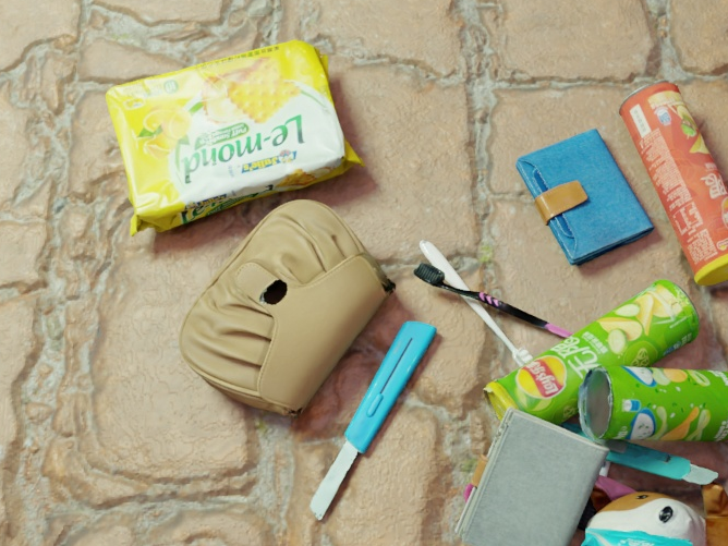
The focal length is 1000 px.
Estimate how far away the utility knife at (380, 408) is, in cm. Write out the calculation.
Opposite edges: (423, 322), (313, 514)
True span across the line of sight: about 21.7 cm
Apparent span = sqrt((423 - 313)^2 + (514 - 322)^2) = 221 px
Distance = focal length * true span / apparent span = 1000 * 21.7 / 221 = 98.2 cm
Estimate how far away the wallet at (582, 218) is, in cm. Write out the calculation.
Opposite edges: (553, 144), (614, 248)
True span across the line of sight: about 12.8 cm
Apparent span = sqrt((614 - 553)^2 + (248 - 144)^2) = 121 px
Distance = focal length * true span / apparent span = 1000 * 12.8 / 121 = 105.8 cm
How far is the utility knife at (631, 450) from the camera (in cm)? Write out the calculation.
Opposite edges: (563, 426), (717, 476)
True span across the line of sight: about 15.4 cm
Apparent span = sqrt((717 - 563)^2 + (476 - 426)^2) = 162 px
Distance = focal length * true span / apparent span = 1000 * 15.4 / 162 = 95.1 cm
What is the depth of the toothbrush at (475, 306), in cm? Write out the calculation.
Opposite edges: (420, 242), (527, 363)
True span across the line of sight: about 16.6 cm
Apparent span = sqrt((527 - 420)^2 + (363 - 242)^2) = 162 px
Distance = focal length * true span / apparent span = 1000 * 16.6 / 162 = 102.5 cm
